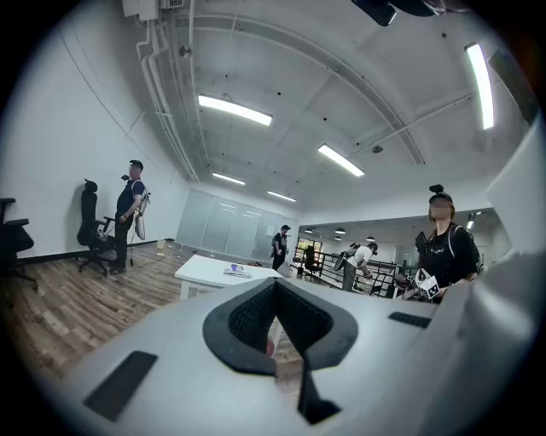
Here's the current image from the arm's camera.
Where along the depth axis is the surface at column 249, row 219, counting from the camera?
220.1 in
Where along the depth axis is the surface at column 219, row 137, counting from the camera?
138.1 in
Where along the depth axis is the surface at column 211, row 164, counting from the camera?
193.5 in
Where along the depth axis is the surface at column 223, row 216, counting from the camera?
205.5 in
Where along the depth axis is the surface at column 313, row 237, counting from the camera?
255.2 in
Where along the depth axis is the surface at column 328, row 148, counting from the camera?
76.9 in
